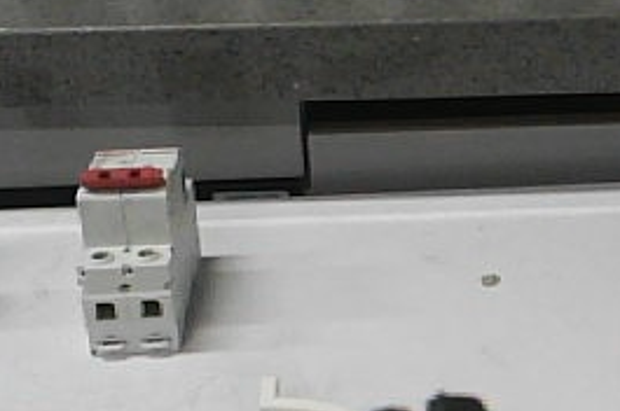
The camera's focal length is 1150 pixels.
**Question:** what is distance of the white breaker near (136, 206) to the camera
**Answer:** 45.5 cm.

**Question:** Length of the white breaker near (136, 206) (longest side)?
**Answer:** 8.3 cm.

